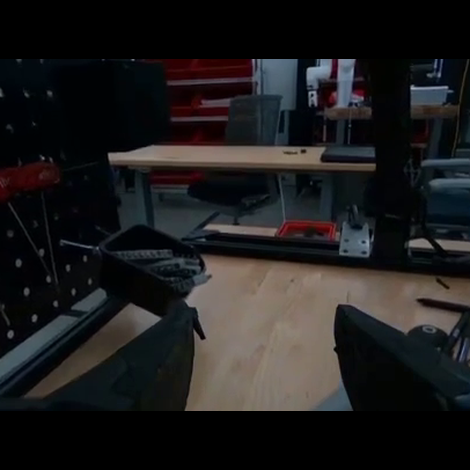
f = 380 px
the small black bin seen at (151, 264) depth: 44.6cm.
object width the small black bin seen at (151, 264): 11.6cm.
